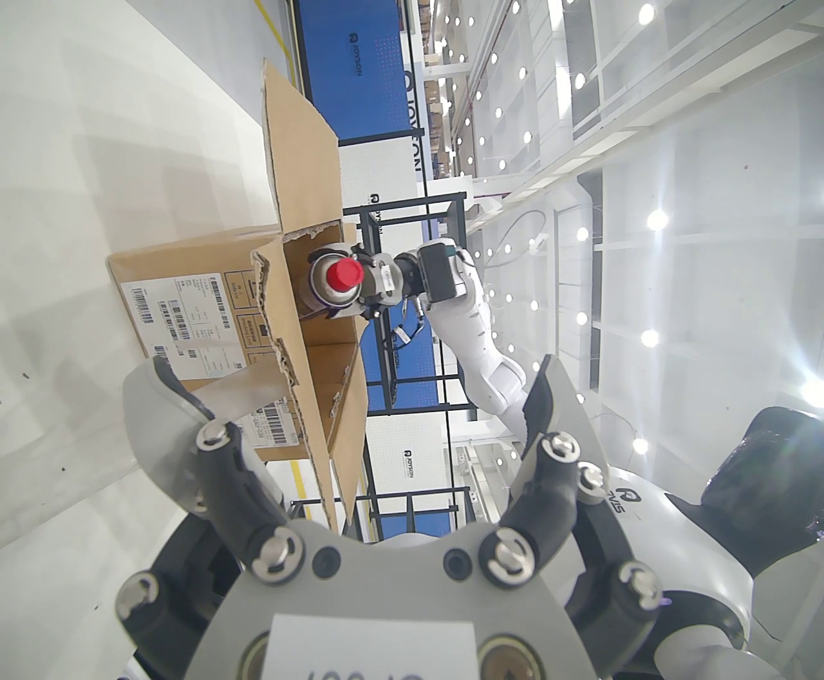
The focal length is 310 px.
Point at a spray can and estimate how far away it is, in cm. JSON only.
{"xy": [333, 282], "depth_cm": 34.8}
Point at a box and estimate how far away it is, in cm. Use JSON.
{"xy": [210, 303], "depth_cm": 26.5}
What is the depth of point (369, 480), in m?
3.72
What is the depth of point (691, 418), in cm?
366.9
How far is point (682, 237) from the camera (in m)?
3.58
